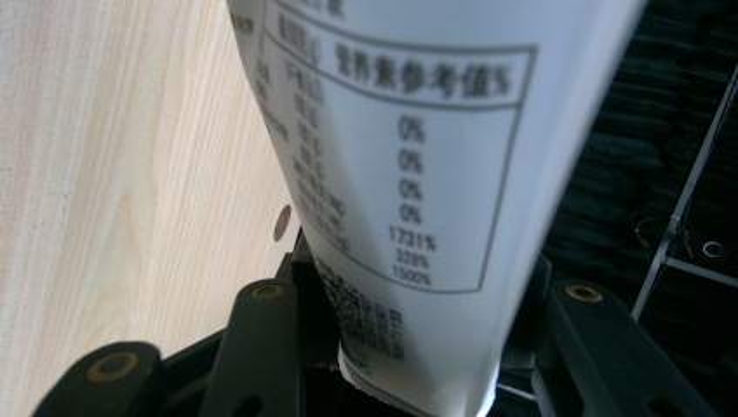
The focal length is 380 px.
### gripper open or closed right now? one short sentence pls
It's partly open, with its jaws around a white package.

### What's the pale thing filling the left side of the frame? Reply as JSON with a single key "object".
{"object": "light wood-grain surface"}

### I want to know how far the spot at pixel <650, 245> is from the camera.
1183 mm

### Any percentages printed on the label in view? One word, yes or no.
Yes

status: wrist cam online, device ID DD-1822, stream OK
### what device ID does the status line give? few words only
Device ID DD-1822

